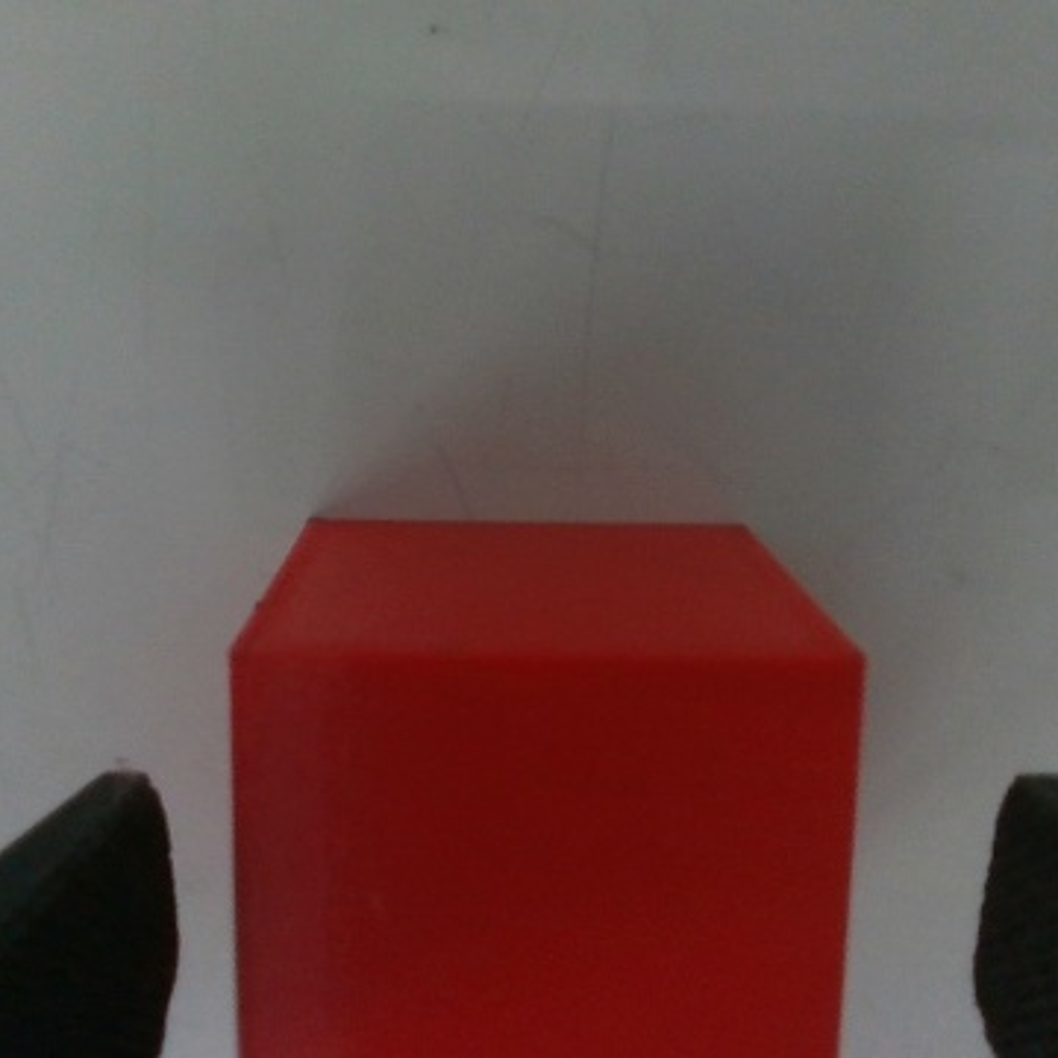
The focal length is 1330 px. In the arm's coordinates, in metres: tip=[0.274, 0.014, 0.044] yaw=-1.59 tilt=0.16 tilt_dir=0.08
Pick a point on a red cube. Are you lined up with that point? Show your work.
Red cube: pixel (548, 700)
Going straight down, the gripper lands at: (580, 880)
Gap right in the image ≈ -0.003 m
Gap up in the image ≈ 0.019 m
Image right, in the arm's axes = (cos(yaw), sin(yaw)) = (cos(-1.59), sin(-1.59)) = (-0.019, -1.000)
Image up, in the arm's axes = (-sin(yaw), cos(yaw)) = (1.000, -0.019)
Move = gap right × image right + gap up × image up = -0.003 × (-0.019, -1.000) + 0.019 × (1.000, -0.019) = (0.019, 0.003) m
Target = tip + move = (0.274, 0.014) + (0.019, 0.003) = (0.293, 0.017) m
Distance to move = √(0.019² + 0.003²) = 0.019 m
Lined up (within 0.02 m)? 0.019 < 0.02, so yes
